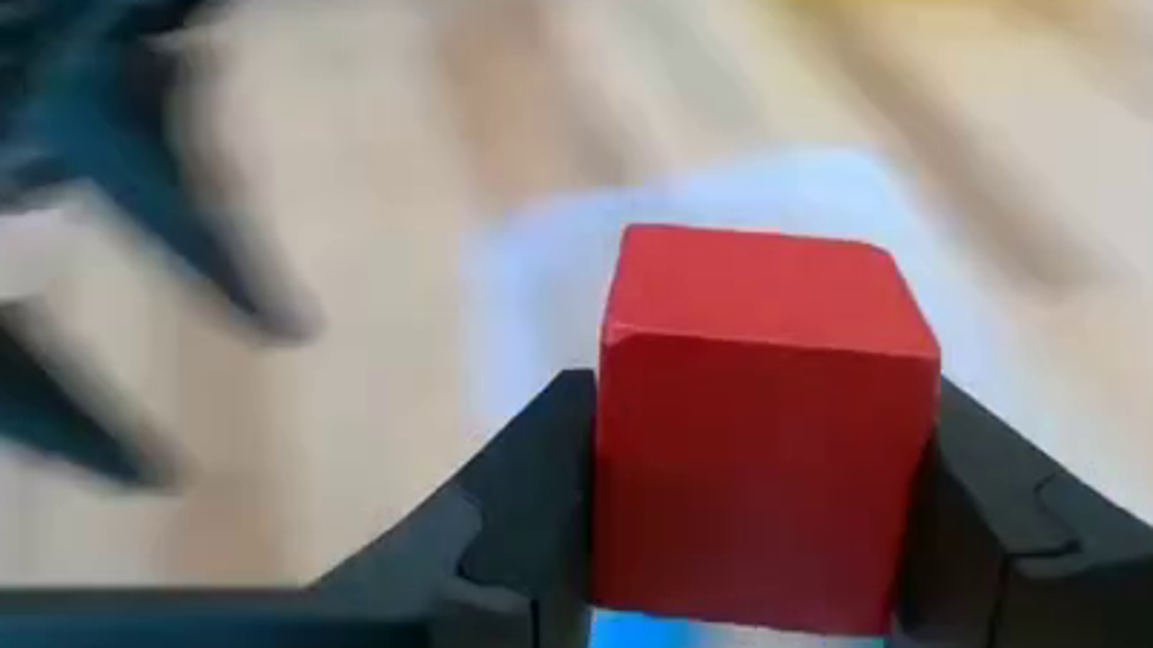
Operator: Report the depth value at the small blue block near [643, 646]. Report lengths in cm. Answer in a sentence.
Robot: The small blue block near [643, 646] sits 25.1 centimeters from the camera.
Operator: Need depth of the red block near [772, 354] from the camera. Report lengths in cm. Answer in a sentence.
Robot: In camera coordinates, the red block near [772, 354] has a depth of 7.8 centimeters.
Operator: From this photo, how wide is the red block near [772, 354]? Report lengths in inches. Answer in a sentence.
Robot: To grasp the red block near [772, 354], the gripper must open about 1.1 inches.
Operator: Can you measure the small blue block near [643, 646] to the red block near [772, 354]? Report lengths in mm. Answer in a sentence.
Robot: The direct distance between the small blue block near [643, 646] and the red block near [772, 354] works out to 200 millimeters.
